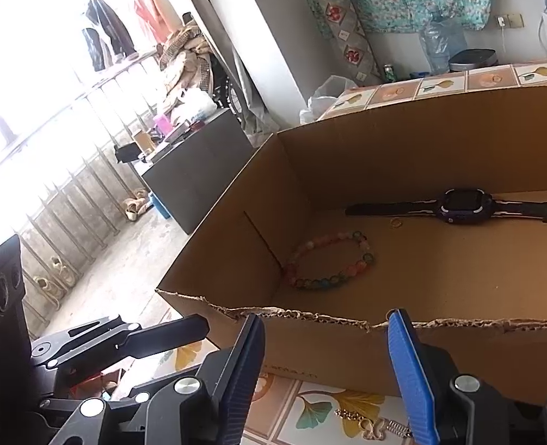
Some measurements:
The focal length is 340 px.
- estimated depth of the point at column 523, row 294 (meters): 0.2
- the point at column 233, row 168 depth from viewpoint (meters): 1.7
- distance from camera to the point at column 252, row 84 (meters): 2.0
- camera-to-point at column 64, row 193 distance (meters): 2.1
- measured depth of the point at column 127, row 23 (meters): 2.0
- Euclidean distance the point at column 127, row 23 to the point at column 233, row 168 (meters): 1.5
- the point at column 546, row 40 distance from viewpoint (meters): 1.3
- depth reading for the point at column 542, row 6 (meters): 1.1
